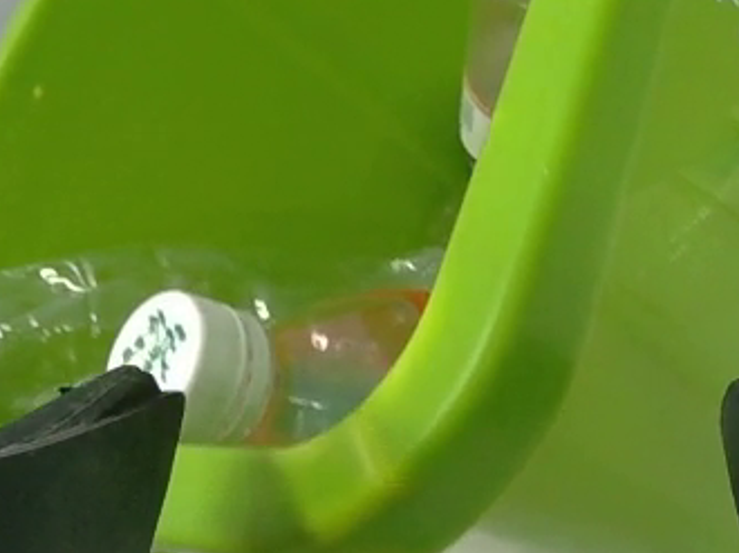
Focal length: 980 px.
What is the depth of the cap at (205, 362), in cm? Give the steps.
Physical size ≈ 3.3 cm
Edges: (143, 304), (264, 418)
Apparent size = √((264 − 143)² + (418 − 304)²) = 166 px
Distance = focal length × physical size ÷ apparent size = 980 × 3.3 ÷ 166 = 19.5 cm
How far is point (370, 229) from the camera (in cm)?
48.9
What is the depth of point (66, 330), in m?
0.323
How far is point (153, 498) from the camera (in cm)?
13.9
